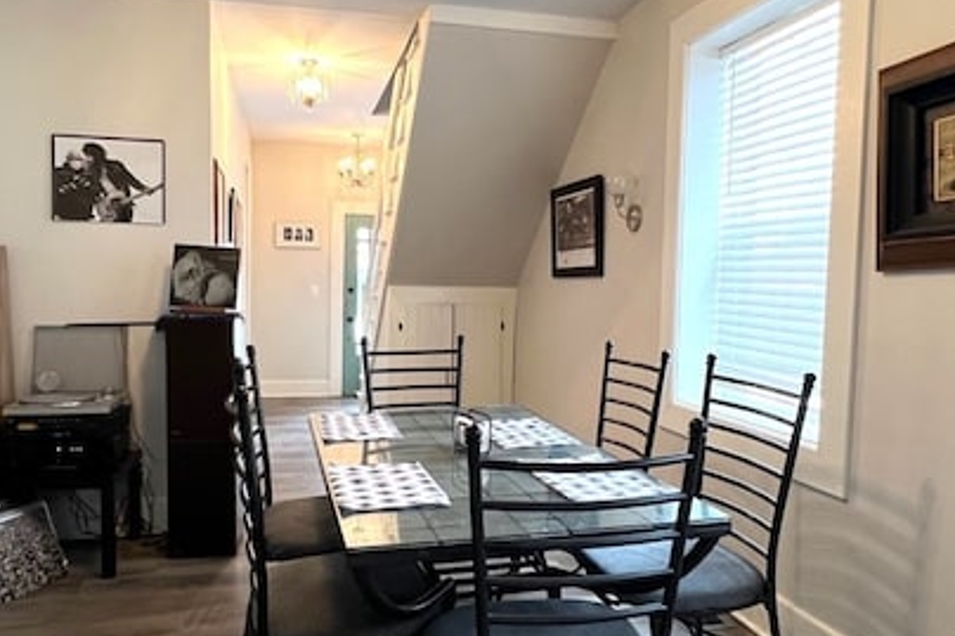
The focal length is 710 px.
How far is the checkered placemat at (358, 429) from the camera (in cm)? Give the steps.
Edge pixels: (315, 426), (397, 427)
Actual span ≈ 28.4 cm
Span in pixels = sqrt((397 - 315)^2 + (427 - 426)^2) = 82 px
Depth = focal length * actual span / span in pixels = 710 * 28.4 / 82 = 245.9 cm
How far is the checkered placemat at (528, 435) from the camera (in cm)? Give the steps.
Edge pixels: (490, 439), (572, 436)
Actual span ≈ 28.5 cm
Span in pixels = sqrt((572 - 490)^2 + (439 - 436)^2) = 82 px
Depth = focal length * actual span / span in pixels = 710 * 28.5 / 82 = 246.8 cm
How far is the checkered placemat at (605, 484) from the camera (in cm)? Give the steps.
Edge pixels: (534, 473), (676, 491)
Actual span ≈ 38.0 cm
Span in pixels = sqrt((676 - 534)^2 + (491 - 473)^2) = 143 px
Depth = focal length * actual span / span in pixels = 710 * 38.0 / 143 = 188.7 cm
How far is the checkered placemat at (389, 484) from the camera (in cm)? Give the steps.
Edge pixels: (329, 491), (438, 483)
Actual span ≈ 27.8 cm
Span in pixels = sqrt((438 - 329)^2 + (491 - 483)^2) = 109 px
Depth = focal length * actual span / span in pixels = 710 * 27.8 / 109 = 181.1 cm
